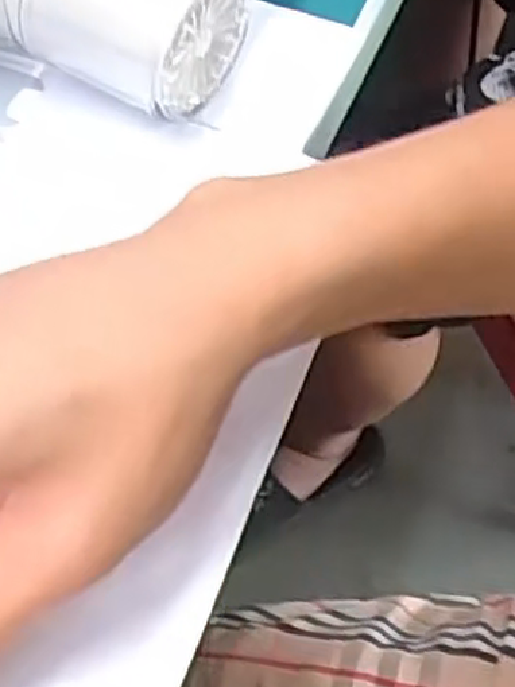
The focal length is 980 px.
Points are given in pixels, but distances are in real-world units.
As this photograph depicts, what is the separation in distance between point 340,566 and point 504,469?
202 millimetres

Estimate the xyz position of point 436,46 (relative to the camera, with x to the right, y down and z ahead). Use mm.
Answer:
(174, -289, 933)

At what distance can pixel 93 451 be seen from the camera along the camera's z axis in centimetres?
19.5

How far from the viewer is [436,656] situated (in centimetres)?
41.6

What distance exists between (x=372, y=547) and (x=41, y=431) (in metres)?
0.876

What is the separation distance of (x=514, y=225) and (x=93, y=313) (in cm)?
11.0

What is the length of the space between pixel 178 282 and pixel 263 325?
0.067ft

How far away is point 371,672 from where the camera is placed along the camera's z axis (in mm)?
410

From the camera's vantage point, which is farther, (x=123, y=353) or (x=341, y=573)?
(x=341, y=573)

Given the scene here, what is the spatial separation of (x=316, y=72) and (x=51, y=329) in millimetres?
210

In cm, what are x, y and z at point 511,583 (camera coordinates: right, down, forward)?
(26.3, 24.8, 103.0)

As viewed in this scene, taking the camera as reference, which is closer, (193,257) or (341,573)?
(193,257)

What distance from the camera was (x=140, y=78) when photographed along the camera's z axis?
0.990ft

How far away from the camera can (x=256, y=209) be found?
0.728ft

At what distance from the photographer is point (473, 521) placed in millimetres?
1042

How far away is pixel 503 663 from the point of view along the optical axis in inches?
15.97

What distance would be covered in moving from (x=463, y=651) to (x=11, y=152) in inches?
10.80

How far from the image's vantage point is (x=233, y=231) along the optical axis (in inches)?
8.53

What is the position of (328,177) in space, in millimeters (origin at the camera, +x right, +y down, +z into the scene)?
(17, -40, 233)

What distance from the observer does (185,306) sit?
204mm
